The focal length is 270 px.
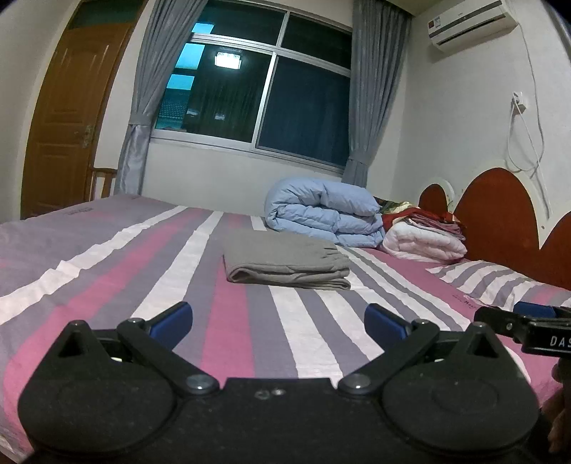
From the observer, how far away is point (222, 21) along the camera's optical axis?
1.602m

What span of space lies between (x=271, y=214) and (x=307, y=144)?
3.761 feet

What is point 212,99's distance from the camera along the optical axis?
5.815 feet

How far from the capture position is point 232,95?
1.795 m

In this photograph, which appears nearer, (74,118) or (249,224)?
(249,224)

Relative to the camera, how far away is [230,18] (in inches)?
63.23

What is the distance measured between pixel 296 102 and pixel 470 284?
1.787 meters

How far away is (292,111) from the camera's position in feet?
6.282

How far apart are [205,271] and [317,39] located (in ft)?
7.467

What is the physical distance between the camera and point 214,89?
1.757 m

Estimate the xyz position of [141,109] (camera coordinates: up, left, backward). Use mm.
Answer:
(934, 971, -1510)

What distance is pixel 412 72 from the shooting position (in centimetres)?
184.2

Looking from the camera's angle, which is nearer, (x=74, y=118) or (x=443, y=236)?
(x=443, y=236)

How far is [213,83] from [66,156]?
1.309 meters

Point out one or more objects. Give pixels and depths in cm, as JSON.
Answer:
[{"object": "folded blue duvet", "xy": [324, 217], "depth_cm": 111.8}, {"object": "headboard", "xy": [500, 213], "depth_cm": 98.5}, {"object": "pants", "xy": [285, 262], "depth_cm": 54.1}, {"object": "bed", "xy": [106, 257], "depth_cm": 45.5}, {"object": "white quilt", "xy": [424, 245], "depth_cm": 114.2}]

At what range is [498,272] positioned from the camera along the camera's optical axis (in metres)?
0.739

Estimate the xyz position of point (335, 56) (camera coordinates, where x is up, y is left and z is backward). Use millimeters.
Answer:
(1619, -481, -1862)

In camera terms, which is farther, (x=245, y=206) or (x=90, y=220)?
(x=245, y=206)
